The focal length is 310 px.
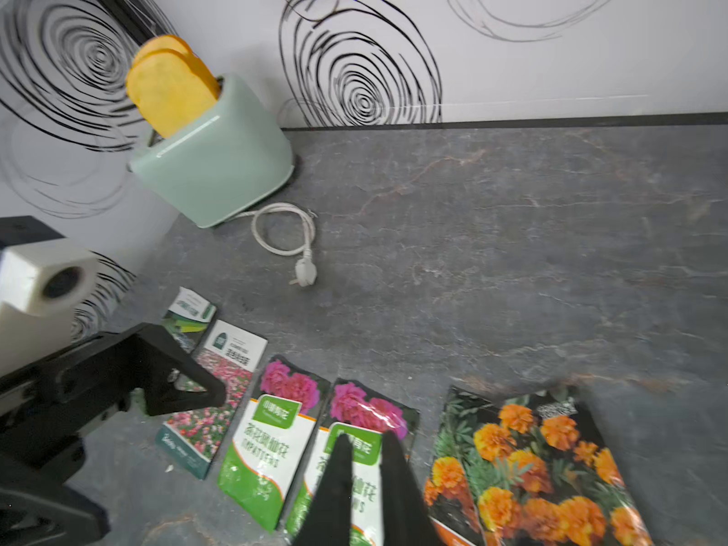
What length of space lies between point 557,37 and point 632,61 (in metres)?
0.084

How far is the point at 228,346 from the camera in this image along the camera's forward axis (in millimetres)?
454

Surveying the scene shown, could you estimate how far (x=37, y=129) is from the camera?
21.54 inches

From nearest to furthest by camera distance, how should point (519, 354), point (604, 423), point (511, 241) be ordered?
point (604, 423), point (519, 354), point (511, 241)

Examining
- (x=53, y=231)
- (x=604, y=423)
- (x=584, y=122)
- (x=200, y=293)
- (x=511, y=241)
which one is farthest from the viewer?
(x=200, y=293)

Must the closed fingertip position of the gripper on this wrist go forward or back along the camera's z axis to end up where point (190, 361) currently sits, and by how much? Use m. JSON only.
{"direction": "forward", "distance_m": 0.130}

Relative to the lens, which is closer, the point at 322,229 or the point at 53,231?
the point at 53,231

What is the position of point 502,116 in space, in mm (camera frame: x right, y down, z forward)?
(207, -219, 454)

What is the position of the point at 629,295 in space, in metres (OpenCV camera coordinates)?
(0.246, 0.020, 0.281)

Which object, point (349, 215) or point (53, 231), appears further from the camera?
point (349, 215)

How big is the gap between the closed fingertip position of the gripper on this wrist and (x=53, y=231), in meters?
0.203

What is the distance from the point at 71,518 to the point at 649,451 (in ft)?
1.195

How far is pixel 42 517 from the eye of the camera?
0.138 m

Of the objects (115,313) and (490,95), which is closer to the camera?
(490,95)

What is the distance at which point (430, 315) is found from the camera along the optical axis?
35.1cm

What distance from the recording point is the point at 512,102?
436mm

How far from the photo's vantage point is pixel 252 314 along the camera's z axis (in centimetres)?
46.6

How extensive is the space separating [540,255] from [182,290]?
567 millimetres

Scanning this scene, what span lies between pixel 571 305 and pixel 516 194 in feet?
0.469

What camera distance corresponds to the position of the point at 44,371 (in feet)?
0.589

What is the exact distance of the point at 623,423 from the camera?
9.71 inches

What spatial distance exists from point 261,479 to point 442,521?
0.654ft

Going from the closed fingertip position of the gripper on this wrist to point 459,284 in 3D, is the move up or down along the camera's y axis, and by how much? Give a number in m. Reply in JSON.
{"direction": "up", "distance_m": 0.038}

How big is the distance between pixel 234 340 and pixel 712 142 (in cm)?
60.9

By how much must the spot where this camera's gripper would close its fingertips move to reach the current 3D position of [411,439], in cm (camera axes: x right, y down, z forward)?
(4.5, 10.3, 20.6)

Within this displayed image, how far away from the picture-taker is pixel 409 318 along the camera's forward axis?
1.179 ft

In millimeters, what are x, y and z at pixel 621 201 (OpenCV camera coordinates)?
(272, -70, 320)
